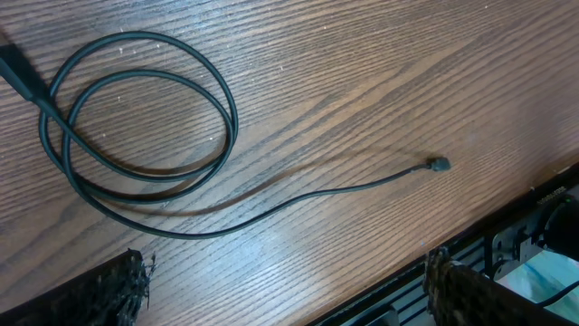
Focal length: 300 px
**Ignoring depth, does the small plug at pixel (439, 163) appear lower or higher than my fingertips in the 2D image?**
In the 2D image, the small plug at pixel (439, 163) appears higher than the fingertips.

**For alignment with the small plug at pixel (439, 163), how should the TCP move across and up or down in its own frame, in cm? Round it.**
You'd move 14cm right and 5cm down.

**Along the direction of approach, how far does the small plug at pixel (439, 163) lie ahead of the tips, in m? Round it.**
Approximately 0.18m.

